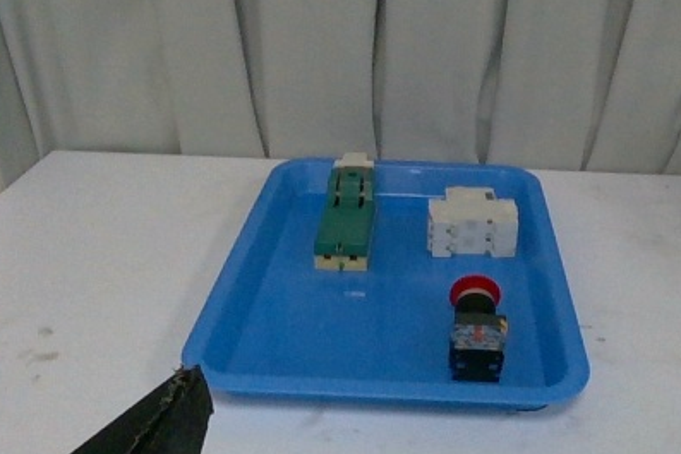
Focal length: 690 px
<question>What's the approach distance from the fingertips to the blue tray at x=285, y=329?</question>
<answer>0.331 meters</answer>
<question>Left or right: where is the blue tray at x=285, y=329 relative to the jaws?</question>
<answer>left</answer>
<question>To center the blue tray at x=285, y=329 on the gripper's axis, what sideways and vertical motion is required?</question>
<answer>0.104 meters left and 0.251 meters down</answer>
